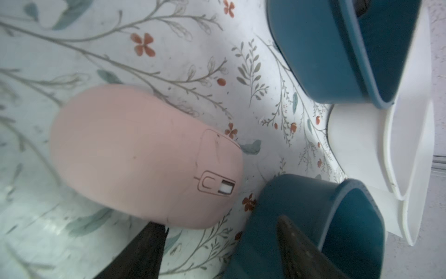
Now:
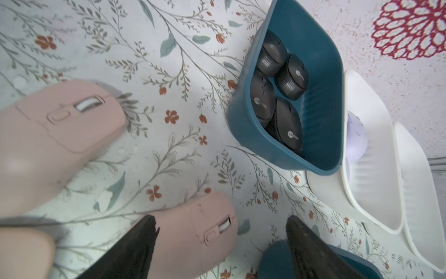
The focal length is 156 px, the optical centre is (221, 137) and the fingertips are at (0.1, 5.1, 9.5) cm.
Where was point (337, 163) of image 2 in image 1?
[392, 97]
